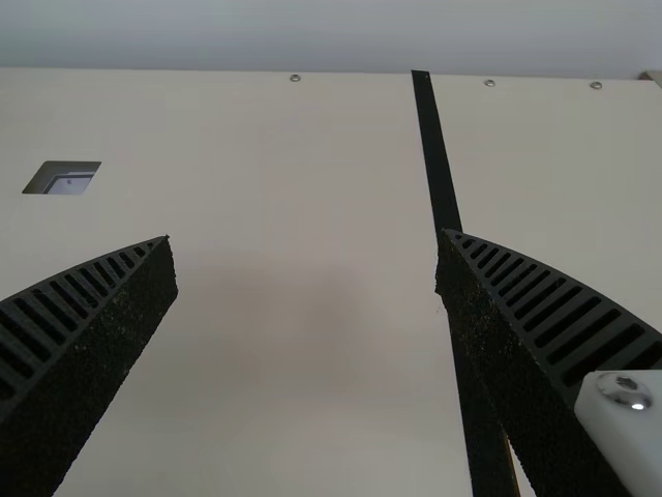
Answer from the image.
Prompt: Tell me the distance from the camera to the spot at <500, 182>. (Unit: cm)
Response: 41.1 centimeters.

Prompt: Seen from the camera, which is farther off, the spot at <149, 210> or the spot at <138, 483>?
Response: The spot at <149, 210>.

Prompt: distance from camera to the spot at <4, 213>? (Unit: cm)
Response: 38.2 centimeters.

